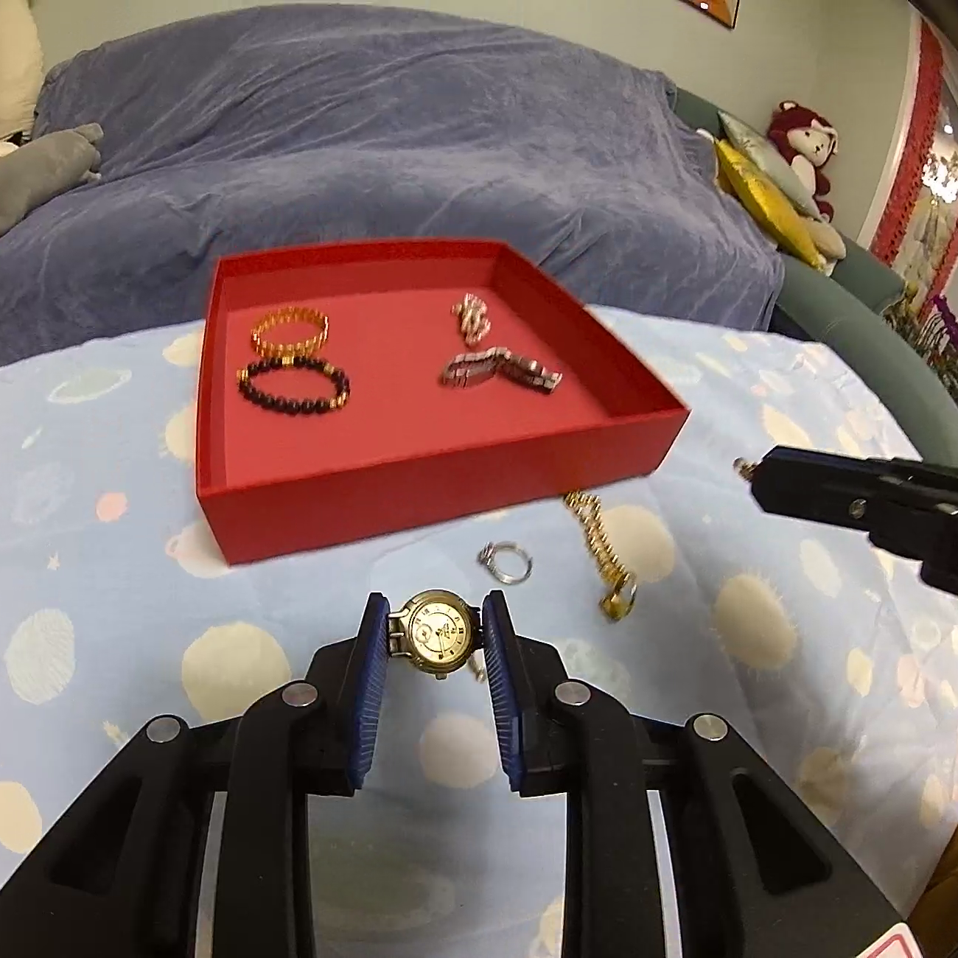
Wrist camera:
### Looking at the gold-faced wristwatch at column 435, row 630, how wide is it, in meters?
about 0.023 meters

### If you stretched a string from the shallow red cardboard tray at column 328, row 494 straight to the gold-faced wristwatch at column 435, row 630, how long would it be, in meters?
about 0.073 meters

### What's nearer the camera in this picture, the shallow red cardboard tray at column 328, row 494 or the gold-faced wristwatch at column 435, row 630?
the gold-faced wristwatch

